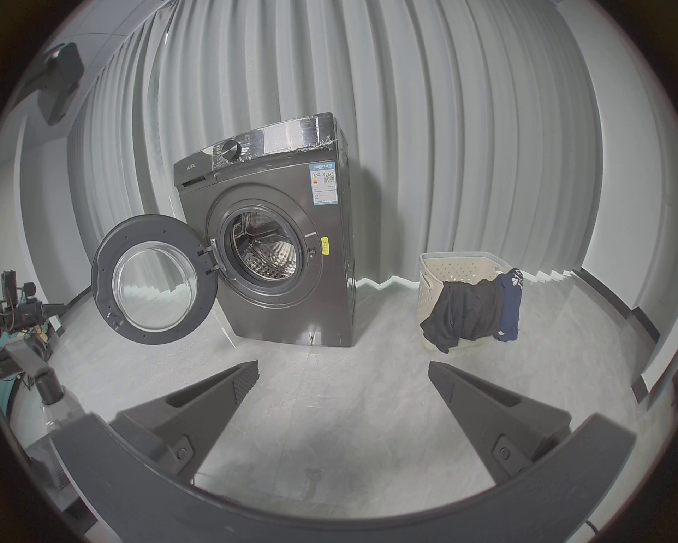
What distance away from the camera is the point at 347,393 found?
1.932 ft

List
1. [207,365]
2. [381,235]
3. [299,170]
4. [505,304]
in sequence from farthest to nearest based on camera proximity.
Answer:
[381,235]
[207,365]
[505,304]
[299,170]

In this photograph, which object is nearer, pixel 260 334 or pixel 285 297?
pixel 285 297

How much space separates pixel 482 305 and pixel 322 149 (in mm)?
666

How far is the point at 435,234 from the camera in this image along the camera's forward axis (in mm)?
1036

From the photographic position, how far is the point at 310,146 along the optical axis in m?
0.403

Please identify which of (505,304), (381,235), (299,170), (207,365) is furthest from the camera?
(381,235)

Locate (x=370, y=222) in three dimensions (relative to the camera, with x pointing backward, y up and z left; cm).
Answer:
(-103.0, 27.9, -17.7)

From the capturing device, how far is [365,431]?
463 mm

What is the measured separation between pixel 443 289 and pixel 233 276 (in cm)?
75.3

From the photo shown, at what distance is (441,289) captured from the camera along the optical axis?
54.7 cm

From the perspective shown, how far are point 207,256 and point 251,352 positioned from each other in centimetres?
48.6

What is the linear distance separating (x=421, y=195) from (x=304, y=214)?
0.713m

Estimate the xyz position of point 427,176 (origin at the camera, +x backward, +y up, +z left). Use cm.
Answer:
(-83.4, 49.1, -45.3)

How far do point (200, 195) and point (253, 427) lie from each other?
31.89 inches

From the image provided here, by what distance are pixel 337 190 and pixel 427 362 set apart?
72.0cm

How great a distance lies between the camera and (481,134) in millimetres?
701

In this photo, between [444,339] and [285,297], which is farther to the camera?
[285,297]

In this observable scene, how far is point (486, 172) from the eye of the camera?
0.781 metres

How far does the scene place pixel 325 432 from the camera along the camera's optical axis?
0.469m

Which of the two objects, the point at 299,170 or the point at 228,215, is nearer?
the point at 299,170

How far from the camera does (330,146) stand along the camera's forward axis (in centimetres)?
40.2

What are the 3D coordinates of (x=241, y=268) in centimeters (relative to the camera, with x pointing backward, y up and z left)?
(-68.8, 1.1, 39.3)
